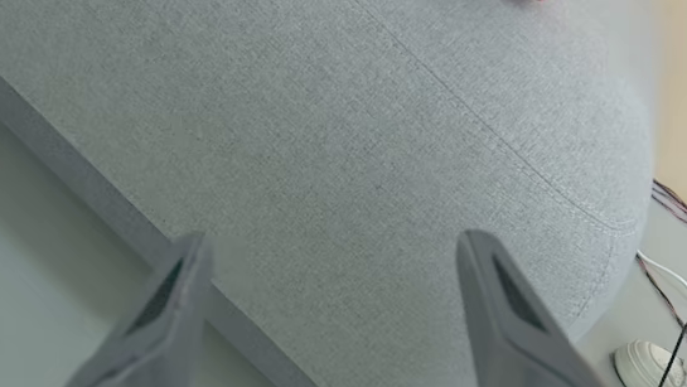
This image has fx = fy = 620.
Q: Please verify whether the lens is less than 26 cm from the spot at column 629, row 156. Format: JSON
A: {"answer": false}
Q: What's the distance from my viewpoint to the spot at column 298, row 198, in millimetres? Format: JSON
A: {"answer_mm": 418}
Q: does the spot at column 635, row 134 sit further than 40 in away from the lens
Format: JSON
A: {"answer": false}
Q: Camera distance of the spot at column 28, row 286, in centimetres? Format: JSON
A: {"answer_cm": 49.6}
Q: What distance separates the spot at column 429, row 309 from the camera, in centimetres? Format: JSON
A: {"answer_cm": 41.2}
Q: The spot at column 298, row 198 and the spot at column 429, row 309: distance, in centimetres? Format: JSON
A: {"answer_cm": 11.6}
